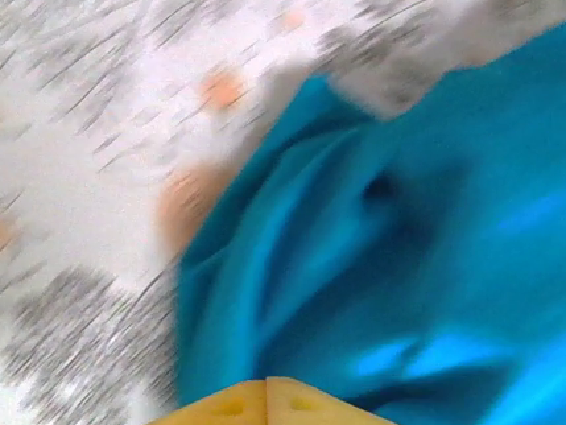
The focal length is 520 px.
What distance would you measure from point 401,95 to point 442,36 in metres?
0.044

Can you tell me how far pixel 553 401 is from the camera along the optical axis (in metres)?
0.134

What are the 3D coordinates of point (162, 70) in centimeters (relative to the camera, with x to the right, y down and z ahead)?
(-4.9, -5.7, 20.7)

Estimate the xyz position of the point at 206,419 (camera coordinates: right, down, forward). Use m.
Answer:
(-0.011, 0.031, 0.075)

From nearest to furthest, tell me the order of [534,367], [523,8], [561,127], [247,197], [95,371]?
[534,367], [561,127], [95,371], [247,197], [523,8]

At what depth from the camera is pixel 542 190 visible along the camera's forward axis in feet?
0.476

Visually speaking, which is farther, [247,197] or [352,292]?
[247,197]

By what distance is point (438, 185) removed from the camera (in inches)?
6.19

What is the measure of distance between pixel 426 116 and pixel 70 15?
142 mm

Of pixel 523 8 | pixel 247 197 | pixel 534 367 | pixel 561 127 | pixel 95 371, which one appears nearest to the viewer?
pixel 534 367

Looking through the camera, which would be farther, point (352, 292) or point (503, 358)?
point (352, 292)

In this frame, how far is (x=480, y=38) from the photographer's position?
269 mm

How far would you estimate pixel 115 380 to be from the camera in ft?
0.578

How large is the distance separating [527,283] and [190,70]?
0.147m

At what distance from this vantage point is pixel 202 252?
7.57 inches

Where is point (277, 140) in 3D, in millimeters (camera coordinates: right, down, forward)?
(-2, -29, 210)

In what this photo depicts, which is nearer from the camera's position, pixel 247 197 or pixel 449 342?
pixel 449 342

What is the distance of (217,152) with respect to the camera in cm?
20.7

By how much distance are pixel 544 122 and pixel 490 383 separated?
0.078m

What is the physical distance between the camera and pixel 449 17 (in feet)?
0.869

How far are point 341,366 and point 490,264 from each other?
0.050m

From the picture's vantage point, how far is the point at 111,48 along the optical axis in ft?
0.661

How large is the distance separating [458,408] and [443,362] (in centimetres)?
1.2
